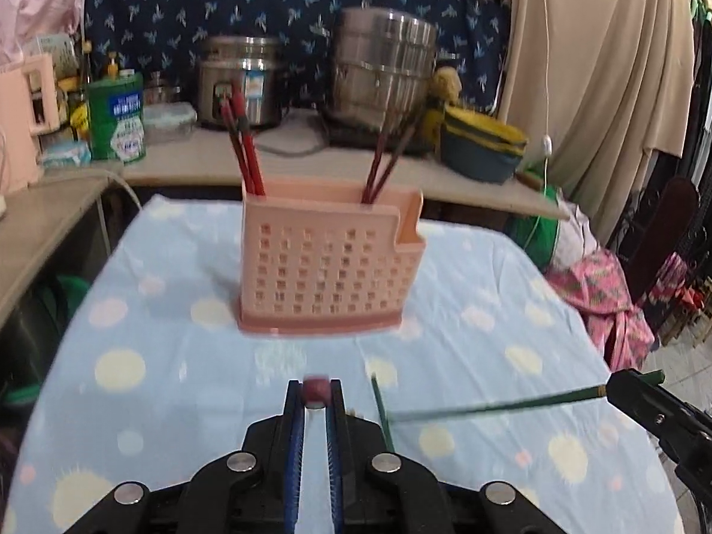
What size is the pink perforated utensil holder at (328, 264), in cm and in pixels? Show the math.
True span ≈ 15.8 cm
Edge pixels: (329, 334), (336, 180)
Apparent span = √((336 − 329)² + (334 − 180)²) = 154 px
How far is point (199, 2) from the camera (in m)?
0.834
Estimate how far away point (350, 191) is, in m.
0.360
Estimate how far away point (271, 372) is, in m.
0.339
